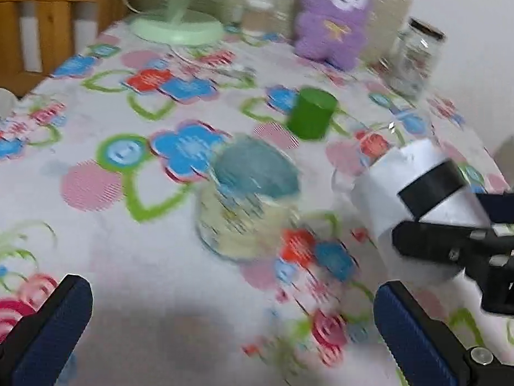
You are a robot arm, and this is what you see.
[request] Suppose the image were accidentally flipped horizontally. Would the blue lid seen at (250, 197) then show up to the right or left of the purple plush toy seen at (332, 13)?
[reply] right
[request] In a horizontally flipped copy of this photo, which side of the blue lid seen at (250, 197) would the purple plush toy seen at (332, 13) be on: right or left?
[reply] left
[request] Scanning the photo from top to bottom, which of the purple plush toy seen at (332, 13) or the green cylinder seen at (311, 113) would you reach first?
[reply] the purple plush toy
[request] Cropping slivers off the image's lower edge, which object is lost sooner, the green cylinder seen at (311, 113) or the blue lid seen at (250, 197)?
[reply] the blue lid
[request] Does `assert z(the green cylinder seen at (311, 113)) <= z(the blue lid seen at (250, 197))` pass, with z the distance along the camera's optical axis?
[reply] no
